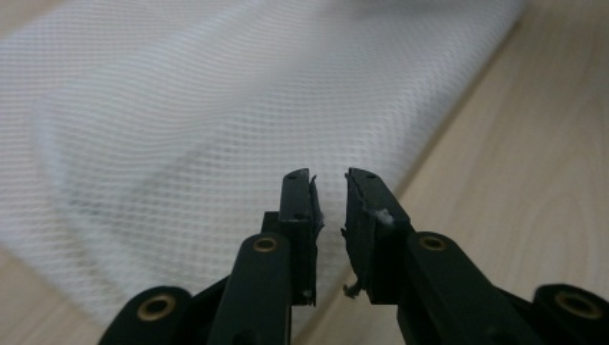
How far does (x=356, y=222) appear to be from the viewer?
0.286ft

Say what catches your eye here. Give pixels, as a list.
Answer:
- mesh (180, 122)

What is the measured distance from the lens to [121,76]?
0.198 meters

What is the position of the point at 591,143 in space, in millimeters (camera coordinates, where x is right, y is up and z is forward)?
(178, 18, 192)

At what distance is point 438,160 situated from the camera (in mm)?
180

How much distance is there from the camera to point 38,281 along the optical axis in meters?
0.138

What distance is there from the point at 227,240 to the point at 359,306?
2.49 inches

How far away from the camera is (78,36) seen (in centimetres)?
21.5

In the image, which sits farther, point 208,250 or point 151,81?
point 151,81

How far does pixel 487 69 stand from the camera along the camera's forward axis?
0.220 m

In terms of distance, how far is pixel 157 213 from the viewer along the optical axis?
0.499ft

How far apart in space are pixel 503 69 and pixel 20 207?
0.305 meters

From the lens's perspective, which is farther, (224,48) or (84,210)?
(224,48)

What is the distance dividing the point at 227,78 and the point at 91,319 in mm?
151

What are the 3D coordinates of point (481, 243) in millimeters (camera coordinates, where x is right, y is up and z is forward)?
(89, -35, 155)

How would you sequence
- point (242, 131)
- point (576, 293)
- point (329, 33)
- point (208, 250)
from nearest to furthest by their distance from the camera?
point (576, 293)
point (208, 250)
point (242, 131)
point (329, 33)

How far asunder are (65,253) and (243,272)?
130mm

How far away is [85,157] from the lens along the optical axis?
0.550 ft
